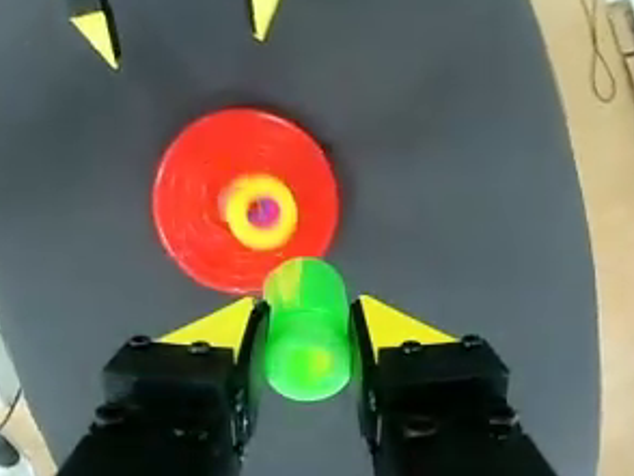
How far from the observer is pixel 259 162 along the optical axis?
396 millimetres

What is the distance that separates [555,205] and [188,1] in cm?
45.2

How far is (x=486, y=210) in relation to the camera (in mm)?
457

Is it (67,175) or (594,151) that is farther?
(594,151)

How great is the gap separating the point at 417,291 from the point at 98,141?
0.345 metres

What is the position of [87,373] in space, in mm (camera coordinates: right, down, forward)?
(-231, 150, 413)

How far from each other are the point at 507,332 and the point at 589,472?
0.324 m

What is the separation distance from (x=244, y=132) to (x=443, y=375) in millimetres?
342

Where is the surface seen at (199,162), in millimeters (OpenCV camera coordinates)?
(-104, -64, 390)

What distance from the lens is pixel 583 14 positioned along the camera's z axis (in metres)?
1.195

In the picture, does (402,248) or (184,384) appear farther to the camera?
(402,248)

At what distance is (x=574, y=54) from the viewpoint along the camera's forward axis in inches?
47.37

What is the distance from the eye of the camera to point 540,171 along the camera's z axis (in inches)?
18.18

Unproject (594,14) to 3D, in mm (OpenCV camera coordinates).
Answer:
(954, -711, 1201)

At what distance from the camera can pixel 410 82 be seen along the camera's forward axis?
43.1cm

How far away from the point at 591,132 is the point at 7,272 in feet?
4.928

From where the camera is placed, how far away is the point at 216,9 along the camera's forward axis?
0.394 meters

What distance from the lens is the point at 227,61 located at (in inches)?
15.84

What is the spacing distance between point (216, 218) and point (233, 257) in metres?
0.038

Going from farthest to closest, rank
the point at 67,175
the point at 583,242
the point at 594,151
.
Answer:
the point at 594,151 → the point at 583,242 → the point at 67,175

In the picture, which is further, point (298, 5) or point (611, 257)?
point (611, 257)

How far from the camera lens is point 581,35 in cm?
120.1

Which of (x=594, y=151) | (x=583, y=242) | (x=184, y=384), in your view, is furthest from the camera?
(x=594, y=151)
